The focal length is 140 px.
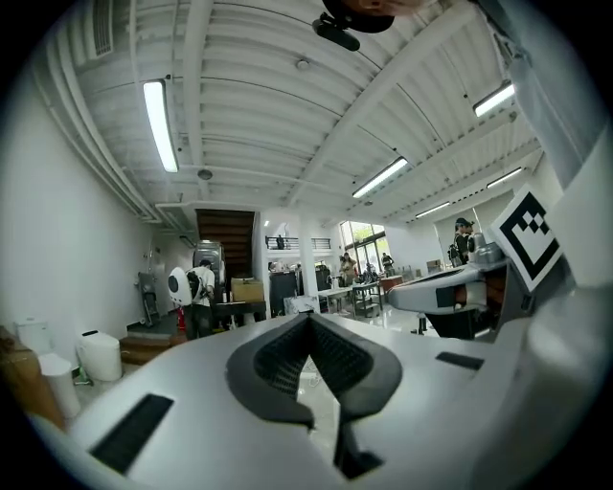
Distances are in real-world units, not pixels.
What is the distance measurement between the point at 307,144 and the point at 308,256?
2.062 meters

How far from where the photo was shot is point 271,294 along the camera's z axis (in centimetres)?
285.8

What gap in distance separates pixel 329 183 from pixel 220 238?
9.285 ft

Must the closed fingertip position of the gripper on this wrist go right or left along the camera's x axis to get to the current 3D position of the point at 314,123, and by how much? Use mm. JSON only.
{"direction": "right", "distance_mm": 91}

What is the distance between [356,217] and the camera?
419.3cm

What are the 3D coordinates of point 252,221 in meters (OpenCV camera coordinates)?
(-1.287, -0.545, 3.291)

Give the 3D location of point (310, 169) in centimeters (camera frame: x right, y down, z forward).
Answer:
(6.6, -116.6, 210.4)

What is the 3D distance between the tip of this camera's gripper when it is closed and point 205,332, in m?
2.081

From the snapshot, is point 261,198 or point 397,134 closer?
point 397,134

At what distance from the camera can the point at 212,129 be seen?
127.4 centimetres

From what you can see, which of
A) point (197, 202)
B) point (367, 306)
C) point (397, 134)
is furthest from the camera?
point (367, 306)

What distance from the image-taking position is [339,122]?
1.426 meters

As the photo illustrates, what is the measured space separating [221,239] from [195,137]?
2481 mm

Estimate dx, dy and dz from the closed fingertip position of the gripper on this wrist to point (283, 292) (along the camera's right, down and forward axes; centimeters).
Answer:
(-47.1, 93.2, 275.0)

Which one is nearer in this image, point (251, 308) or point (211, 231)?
point (251, 308)

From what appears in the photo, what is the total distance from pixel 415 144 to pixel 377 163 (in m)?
0.708

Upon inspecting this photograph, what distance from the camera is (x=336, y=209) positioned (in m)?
3.872

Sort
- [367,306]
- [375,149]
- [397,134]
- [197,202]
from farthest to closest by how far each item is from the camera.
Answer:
[367,306], [197,202], [375,149], [397,134]

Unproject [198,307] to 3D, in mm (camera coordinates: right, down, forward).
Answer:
(-1336, 787, 1465)

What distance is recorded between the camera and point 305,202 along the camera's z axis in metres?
3.370

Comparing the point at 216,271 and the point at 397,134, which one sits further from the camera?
the point at 216,271

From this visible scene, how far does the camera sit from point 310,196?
3.150m

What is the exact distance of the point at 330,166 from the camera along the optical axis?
2248 mm

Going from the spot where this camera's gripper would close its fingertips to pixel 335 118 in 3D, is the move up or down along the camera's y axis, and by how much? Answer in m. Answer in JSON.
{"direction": "up", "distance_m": 1.583}

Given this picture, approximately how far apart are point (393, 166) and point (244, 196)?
2670 mm

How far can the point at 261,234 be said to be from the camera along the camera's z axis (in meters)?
2.965

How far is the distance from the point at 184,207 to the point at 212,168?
4.241 feet
